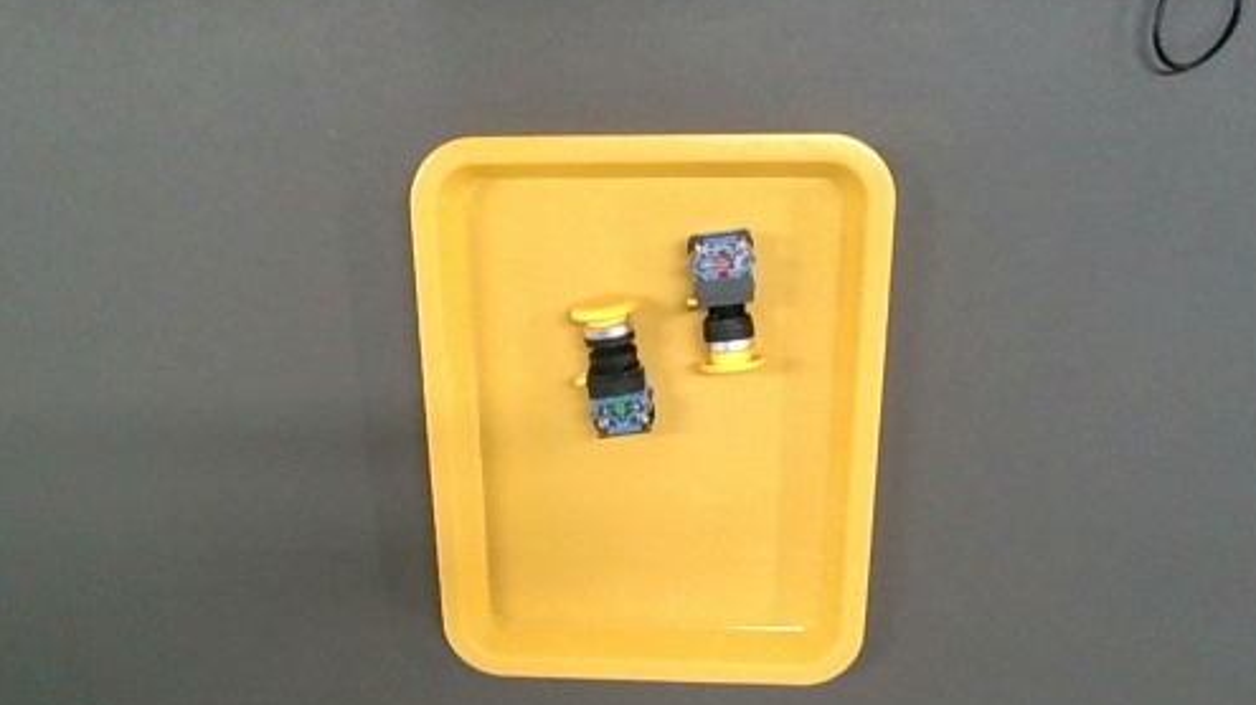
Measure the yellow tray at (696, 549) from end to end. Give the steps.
Actual size: about 33.3 cm
Endpoints: (653, 138), (653, 678)
Size in pixels = 678 - 138 = 540 px
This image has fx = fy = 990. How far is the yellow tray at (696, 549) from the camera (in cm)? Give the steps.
Depth = focal length * actual size / size in pixels = 990 * 33.3 / 540 = 61.0 cm
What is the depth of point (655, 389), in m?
0.600
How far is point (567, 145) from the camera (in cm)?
53.3
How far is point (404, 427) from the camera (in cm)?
62.3
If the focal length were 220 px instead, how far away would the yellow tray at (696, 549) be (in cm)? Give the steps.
Depth = focal length * actual size / size in pixels = 220 * 33.3 / 540 = 13.6 cm
